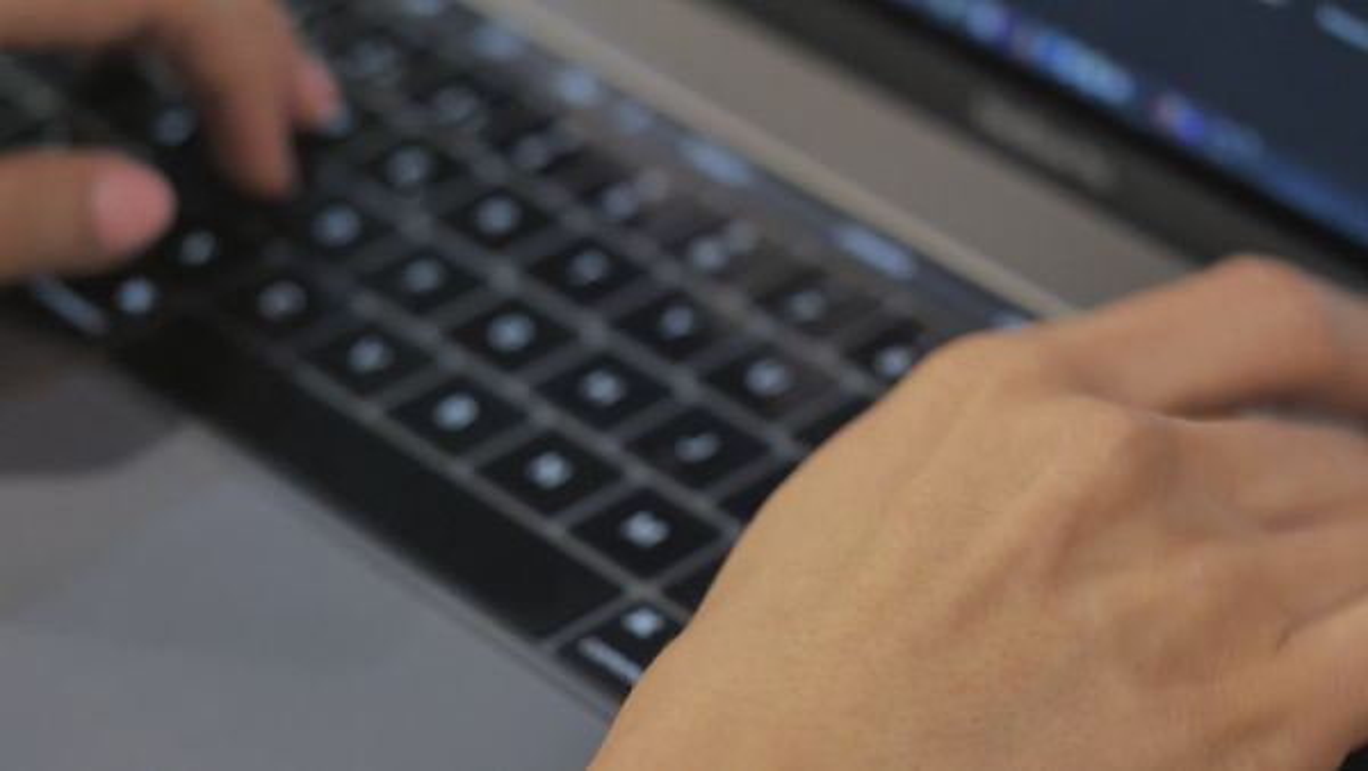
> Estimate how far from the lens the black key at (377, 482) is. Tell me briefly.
Depth: 0.622 metres.
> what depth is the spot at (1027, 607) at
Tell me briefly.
The camera is 0.562 metres from the spot at (1027, 607).
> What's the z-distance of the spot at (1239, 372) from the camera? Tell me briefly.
Maybe 0.601 metres.
